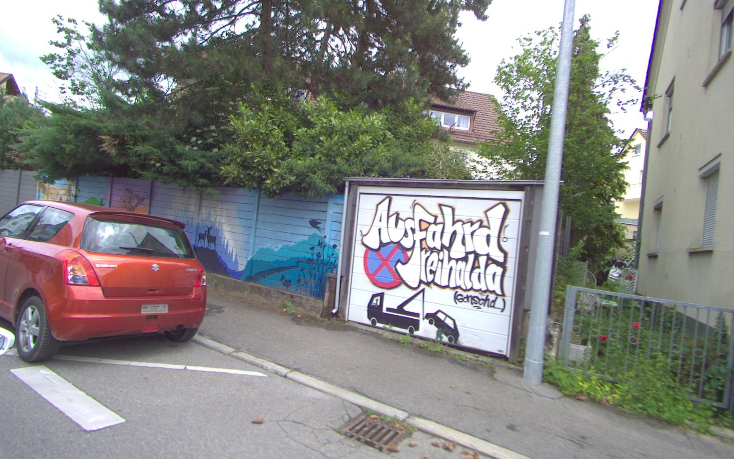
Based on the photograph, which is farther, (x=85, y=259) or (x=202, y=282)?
(x=202, y=282)

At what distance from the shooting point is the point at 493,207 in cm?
544

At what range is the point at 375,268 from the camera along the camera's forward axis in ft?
20.6

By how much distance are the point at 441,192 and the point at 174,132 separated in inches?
202

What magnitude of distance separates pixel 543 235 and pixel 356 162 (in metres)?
3.24

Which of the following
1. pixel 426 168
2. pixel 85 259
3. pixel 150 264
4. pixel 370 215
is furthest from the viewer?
pixel 426 168

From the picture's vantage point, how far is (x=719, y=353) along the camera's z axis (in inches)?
174

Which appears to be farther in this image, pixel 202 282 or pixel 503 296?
pixel 503 296

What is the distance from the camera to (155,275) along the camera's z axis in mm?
3965

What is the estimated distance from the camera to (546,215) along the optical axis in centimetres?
467

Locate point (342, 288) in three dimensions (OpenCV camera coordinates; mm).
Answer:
(-446, 806, 6432)

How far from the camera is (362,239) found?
6.39 m

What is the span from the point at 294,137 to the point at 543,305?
206 inches

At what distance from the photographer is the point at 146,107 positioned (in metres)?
8.33

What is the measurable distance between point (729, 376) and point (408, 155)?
512 centimetres

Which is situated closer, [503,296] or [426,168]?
[503,296]

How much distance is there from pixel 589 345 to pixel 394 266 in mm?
3543

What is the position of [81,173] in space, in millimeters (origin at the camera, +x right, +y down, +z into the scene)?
(-8136, -1811, 10687)

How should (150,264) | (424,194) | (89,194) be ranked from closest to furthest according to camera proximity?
1. (150,264)
2. (424,194)
3. (89,194)

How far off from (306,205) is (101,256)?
143 inches

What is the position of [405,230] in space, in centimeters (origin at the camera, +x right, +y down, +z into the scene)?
(59, -15, 603)

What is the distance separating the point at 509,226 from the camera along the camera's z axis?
5.35 meters

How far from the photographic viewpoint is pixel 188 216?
8.56 m
